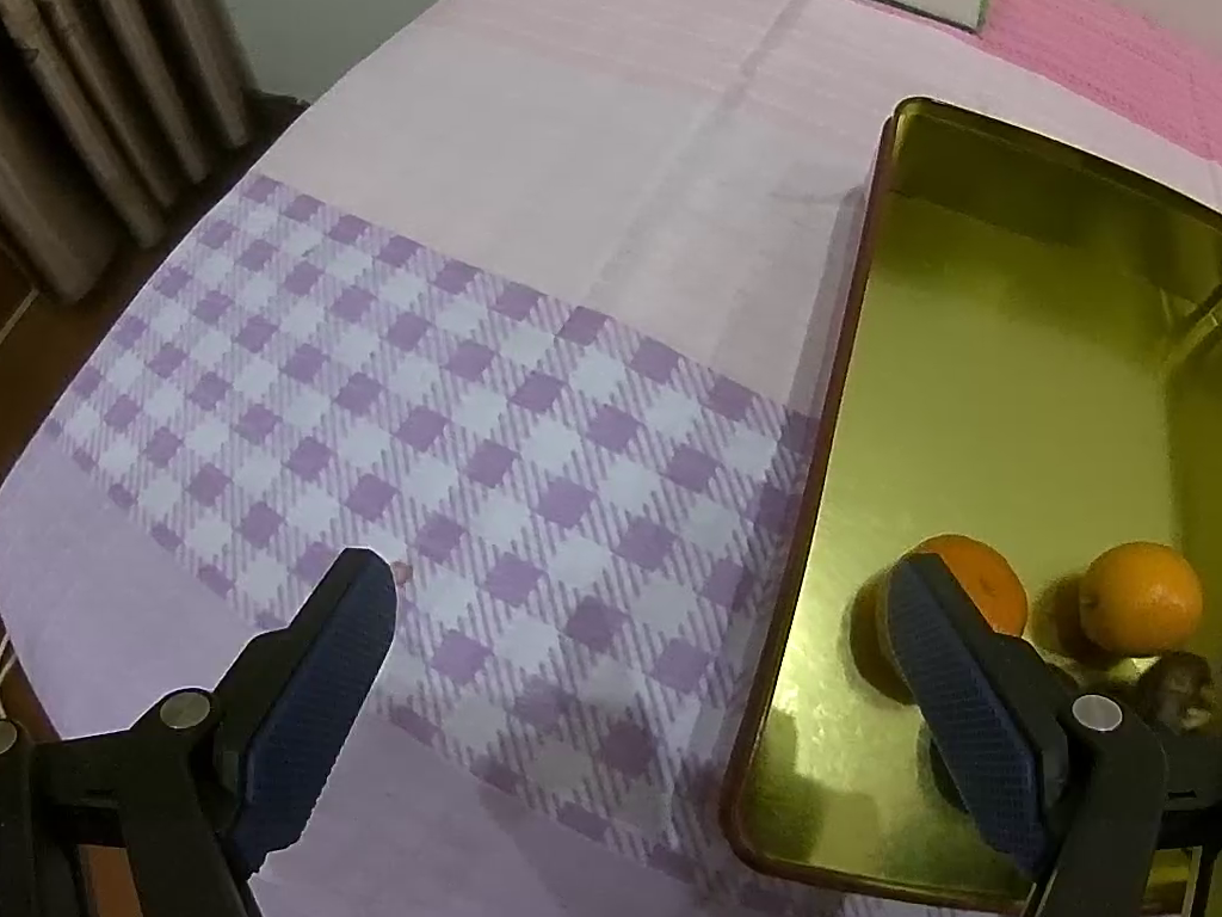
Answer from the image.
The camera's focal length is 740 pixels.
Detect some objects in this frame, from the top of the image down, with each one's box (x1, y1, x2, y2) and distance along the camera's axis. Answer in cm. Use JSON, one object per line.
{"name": "orange fruit", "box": [912, 535, 1029, 636], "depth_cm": 16.0}
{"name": "orange fruit", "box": [1079, 541, 1203, 656], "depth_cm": 15.9}
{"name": "small green fruit", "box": [1130, 650, 1215, 734], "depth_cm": 13.4}

